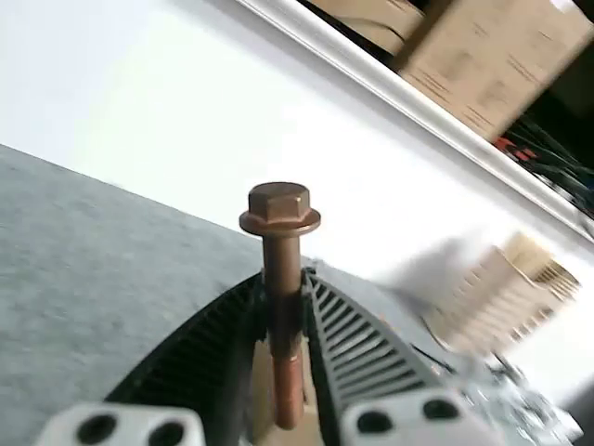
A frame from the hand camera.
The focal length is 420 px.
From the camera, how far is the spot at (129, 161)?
0.466 m
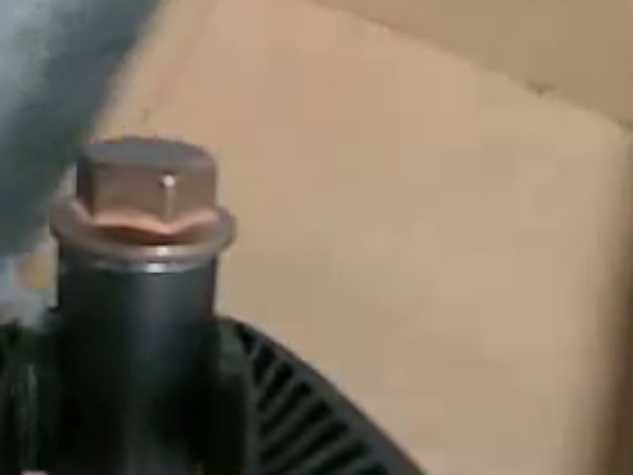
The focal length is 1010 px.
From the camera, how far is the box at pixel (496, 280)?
0.266 m
